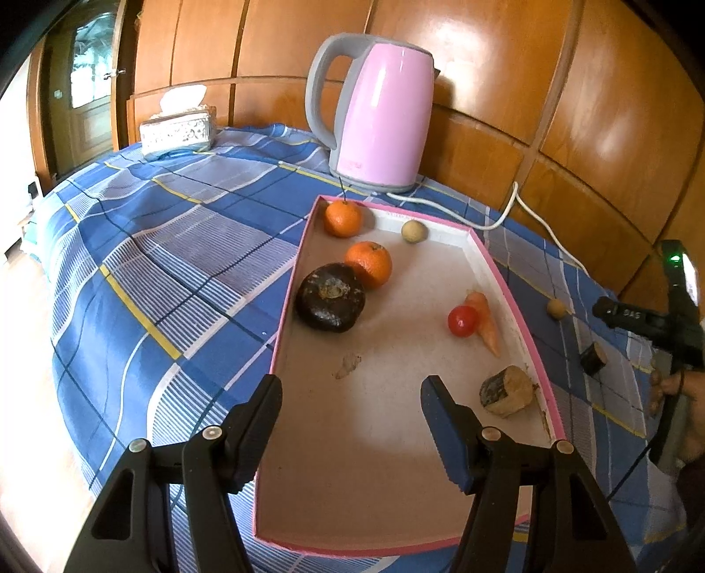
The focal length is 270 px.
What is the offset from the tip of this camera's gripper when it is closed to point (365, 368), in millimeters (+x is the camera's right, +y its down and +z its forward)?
(10, 6, 46)

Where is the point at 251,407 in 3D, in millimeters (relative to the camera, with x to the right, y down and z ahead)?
(-35, 35, 86)

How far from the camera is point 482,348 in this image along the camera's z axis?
0.679 ft

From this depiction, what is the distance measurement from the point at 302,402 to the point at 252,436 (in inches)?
3.07

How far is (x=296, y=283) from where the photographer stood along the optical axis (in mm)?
193

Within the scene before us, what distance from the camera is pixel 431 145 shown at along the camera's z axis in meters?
0.465

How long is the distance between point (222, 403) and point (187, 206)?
27.3 cm

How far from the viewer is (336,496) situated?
0.117 metres

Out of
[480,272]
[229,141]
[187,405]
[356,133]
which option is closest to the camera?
[187,405]

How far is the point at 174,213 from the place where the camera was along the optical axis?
0.898 ft

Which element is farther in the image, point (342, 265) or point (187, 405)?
point (342, 265)

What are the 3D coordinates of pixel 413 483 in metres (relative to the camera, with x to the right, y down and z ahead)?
(0.036, 0.100, 0.128)

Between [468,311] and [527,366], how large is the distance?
0.069 metres

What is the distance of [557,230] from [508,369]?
0.474m

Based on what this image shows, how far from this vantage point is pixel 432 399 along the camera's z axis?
9.9 cm

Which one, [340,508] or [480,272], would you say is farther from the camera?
[480,272]

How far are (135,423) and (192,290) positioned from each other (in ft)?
0.383

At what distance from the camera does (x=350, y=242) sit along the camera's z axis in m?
0.274

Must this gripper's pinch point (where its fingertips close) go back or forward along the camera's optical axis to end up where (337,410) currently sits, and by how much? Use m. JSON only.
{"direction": "forward", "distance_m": 0.023}

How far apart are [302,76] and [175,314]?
0.628 metres

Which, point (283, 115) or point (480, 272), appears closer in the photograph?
point (480, 272)

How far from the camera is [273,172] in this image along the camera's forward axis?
37.9cm

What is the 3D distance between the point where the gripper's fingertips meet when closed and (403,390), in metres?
0.057

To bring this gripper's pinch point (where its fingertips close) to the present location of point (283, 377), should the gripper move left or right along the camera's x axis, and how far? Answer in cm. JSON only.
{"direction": "left", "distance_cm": 4.1}

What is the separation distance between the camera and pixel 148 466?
0.170ft

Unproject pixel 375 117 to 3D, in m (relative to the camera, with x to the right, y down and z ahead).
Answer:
(0.034, -0.260, 0.304)

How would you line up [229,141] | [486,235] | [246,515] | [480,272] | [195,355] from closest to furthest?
[246,515] < [195,355] < [480,272] < [486,235] < [229,141]
